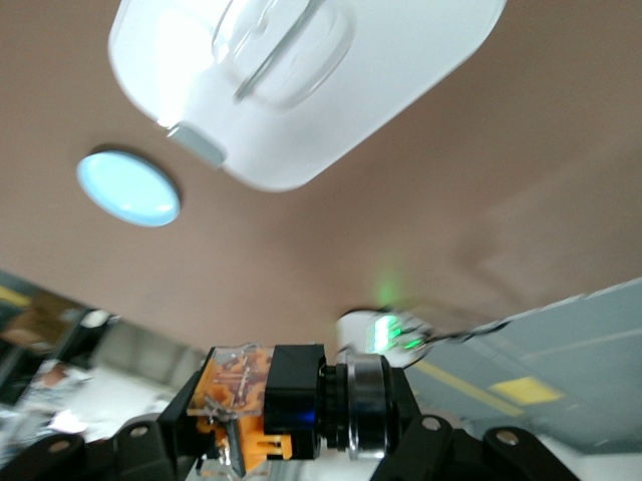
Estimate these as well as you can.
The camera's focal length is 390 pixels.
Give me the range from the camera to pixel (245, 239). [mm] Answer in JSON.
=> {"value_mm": 816}
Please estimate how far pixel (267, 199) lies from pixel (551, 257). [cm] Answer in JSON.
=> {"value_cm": 53}
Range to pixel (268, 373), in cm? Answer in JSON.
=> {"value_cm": 13}
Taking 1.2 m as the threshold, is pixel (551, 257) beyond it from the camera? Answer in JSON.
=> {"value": false}
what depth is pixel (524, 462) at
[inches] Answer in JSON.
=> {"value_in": 4}
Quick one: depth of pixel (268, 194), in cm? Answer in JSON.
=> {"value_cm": 70}
